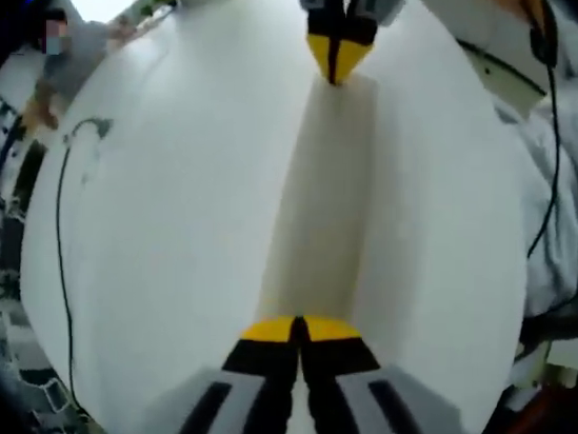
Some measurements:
Operator: Taking depth into account, what's the distance between the white table at x=168, y=243 and the point at x=342, y=132?
Robot: Roughly 179 millimeters in a straight line.
Operator: i need the depth for the white table at x=168, y=243
Robot: Somewhere near 180 millimeters.
Operator: What's the camera's distance to the point at x=226, y=127?
Robot: The depth is 205 millimeters.
Operator: Please report the distance between the lens and the point at x=185, y=294.
Robot: Somewhere near 165 millimeters.
Operator: Can you estimate how far the point at x=185, y=294 is from the point at x=242, y=61?
Robot: Approximately 286 millimeters.
